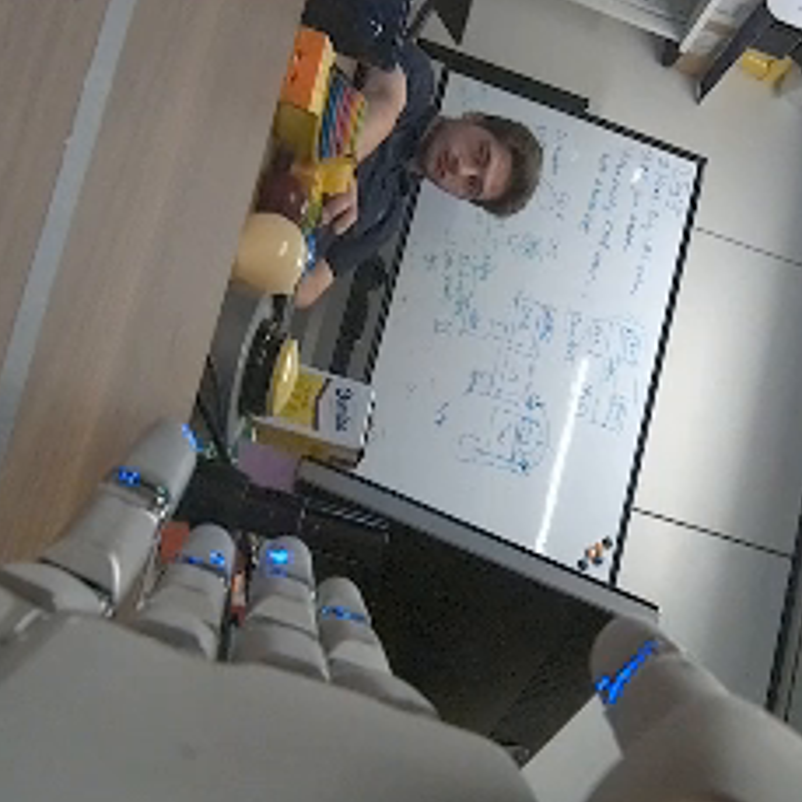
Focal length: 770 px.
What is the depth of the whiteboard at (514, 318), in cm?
208.5
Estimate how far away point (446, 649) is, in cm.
80.5
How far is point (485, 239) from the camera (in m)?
2.05
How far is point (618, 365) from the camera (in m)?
2.10
